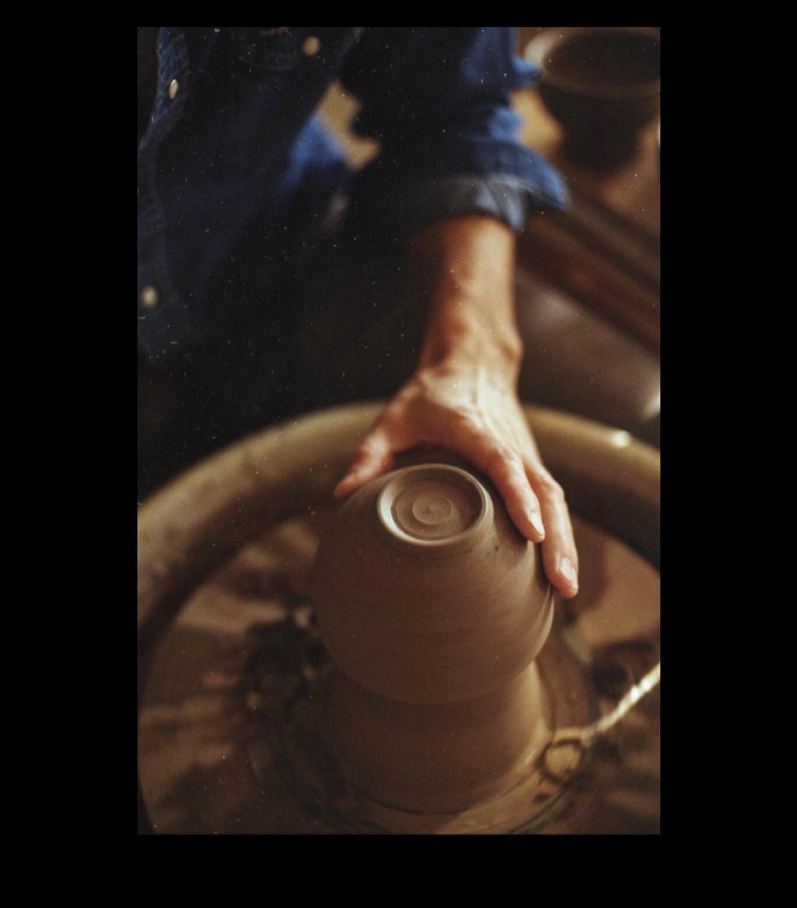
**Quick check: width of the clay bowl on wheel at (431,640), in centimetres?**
15.6 cm

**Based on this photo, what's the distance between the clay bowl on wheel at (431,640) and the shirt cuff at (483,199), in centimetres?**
35.5 cm

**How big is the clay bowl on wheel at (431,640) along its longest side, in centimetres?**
24.0 cm

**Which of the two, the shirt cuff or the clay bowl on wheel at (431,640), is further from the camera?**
The shirt cuff

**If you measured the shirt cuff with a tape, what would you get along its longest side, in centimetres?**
13.1 cm

